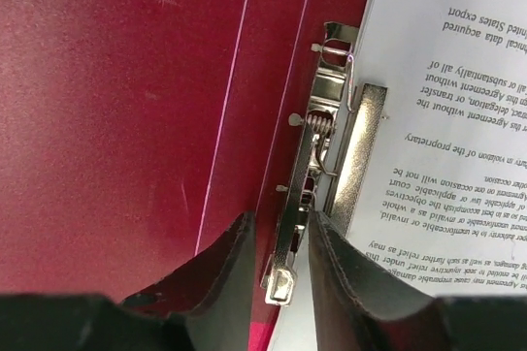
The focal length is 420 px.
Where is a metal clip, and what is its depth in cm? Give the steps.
Position in the image: (334, 73)
Edge pixels: (272, 303), (345, 26)
Size in pixels = sqrt((345 - 272)**2 + (303 - 26)**2) = 286 px
Real size ~ 10.4 cm
Depth = focal length * real size / size in pixels = 420 * 10.4 / 286 = 15.3 cm
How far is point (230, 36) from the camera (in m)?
0.13
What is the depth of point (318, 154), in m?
0.15
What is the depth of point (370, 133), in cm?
14.7
